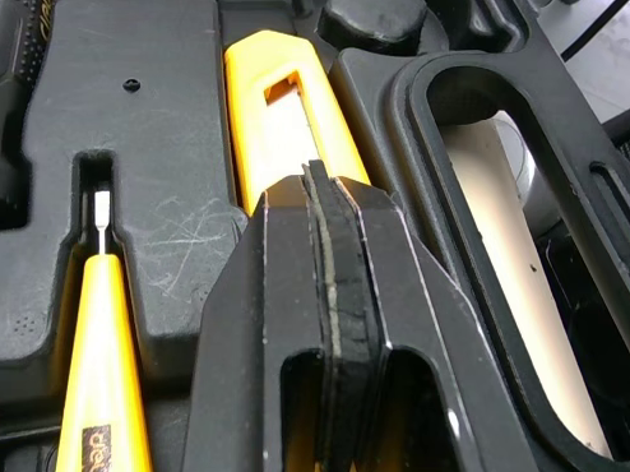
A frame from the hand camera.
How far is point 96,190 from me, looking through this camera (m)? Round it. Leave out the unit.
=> 0.10
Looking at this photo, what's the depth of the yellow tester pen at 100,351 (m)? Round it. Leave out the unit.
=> 0.08
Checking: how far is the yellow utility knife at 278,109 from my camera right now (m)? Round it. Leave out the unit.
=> 0.11
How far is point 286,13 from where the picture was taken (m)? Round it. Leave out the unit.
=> 0.15
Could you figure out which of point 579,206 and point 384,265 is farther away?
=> point 579,206
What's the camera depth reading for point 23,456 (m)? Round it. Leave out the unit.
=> 0.08
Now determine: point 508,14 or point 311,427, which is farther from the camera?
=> point 508,14
